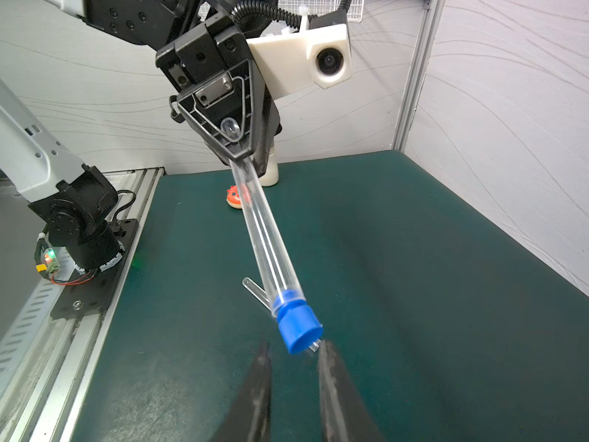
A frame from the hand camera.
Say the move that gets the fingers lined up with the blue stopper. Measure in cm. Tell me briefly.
That's 0.2 centimetres right and 0.9 centimetres up.
